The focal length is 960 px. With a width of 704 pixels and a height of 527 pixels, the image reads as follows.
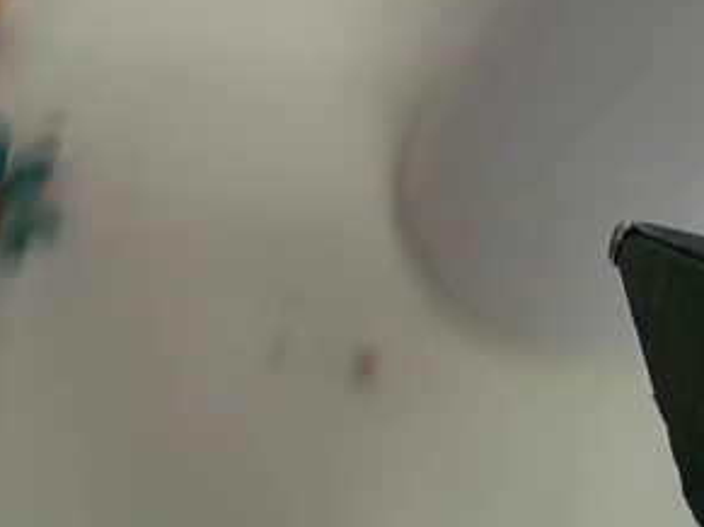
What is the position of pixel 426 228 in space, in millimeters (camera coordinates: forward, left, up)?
(266, -20, 10)

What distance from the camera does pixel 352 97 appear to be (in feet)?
0.988

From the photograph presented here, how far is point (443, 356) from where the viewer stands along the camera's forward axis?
0.263 m

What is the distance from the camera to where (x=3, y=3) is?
287mm

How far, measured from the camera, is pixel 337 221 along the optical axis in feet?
0.919

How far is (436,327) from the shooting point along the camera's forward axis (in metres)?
0.267

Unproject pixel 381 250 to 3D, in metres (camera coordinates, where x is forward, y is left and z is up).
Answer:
(0.278, -0.008, 0.004)

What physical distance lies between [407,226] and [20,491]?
129mm

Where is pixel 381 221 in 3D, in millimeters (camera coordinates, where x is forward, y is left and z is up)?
(283, -8, 13)

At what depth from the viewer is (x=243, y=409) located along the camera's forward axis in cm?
24.6

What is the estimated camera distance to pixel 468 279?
252 mm

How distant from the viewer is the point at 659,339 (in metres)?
0.103

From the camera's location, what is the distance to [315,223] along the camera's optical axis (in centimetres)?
27.8
